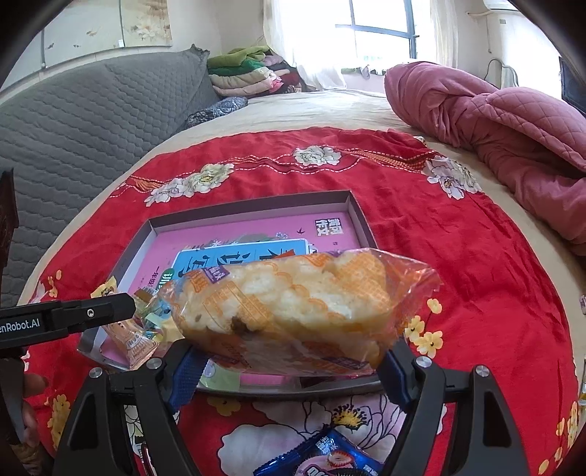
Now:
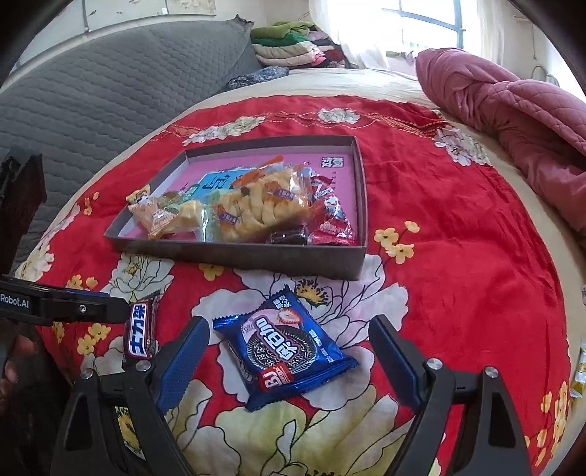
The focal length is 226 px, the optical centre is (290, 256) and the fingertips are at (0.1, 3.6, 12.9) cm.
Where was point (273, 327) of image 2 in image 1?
[326, 473]
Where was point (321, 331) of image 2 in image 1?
[372, 460]
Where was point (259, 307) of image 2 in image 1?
[299, 446]
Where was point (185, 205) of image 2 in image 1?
[168, 325]
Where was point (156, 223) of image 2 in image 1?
[135, 355]
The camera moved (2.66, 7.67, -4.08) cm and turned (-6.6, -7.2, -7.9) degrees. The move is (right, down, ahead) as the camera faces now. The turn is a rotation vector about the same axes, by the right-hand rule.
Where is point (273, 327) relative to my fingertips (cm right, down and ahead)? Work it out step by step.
In image 1: (326, 473)
Lens distortion: too large to triangulate
Estimated depth ~ 13.9 cm
Right of the camera = (x - centre x) * depth / focal length = (273 - 290) * 13.9 / 226 = -1.0 cm
Down from the camera = (y - centre y) * depth / focal length = (327 - 256) * 13.9 / 226 = 4.4 cm
Offset = (right, down, depth) - fingertips = (-1.0, 4.4, 13.9) - (0.1, 3.6, 12.9) = (-1.1, 0.8, 1.0) cm
Is that point where the fingertips would close? maybe
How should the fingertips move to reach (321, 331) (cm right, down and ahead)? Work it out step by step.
In image 1: (372, 460)
Lens distortion: too large to triangulate
Estimated depth ~ 13.8 cm
Right of the camera ~ 2.0 cm
Down from the camera ~ 4.8 cm
Offset = (right, down, depth) - fingertips = (2.0, 4.8, 13.8) - (0.1, 3.6, 12.9) = (1.9, 1.2, 0.9) cm
Is that point where the fingertips would close? maybe
